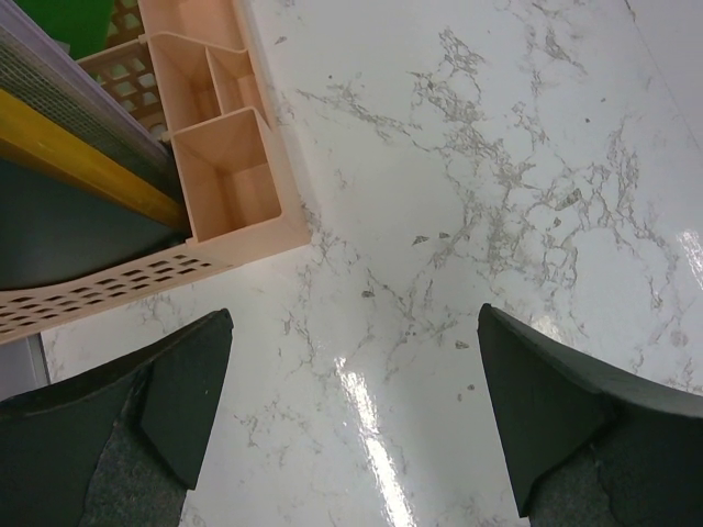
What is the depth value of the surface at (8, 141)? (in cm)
17.4 centimetres
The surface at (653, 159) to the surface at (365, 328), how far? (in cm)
27.4 centimetres
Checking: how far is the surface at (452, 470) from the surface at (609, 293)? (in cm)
18.6 centimetres
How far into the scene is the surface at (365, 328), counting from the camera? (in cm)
35.4 centimetres
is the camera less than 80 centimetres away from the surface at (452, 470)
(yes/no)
Yes
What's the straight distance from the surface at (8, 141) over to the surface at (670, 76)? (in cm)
45.8 centimetres
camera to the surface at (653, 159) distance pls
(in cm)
35.0 centimetres
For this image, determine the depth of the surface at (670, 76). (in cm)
35.8 centimetres
